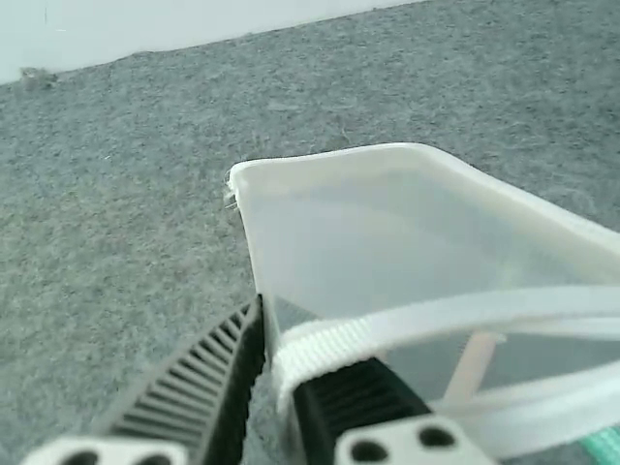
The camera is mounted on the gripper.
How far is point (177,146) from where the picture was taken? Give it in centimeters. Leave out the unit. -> 30.9
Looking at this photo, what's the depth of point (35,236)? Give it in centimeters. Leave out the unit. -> 27.7
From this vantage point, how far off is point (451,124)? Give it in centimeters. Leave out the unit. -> 29.2
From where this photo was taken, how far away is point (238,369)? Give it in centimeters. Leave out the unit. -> 9.8
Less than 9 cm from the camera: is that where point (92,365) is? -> No
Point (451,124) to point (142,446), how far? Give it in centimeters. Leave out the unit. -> 27.4
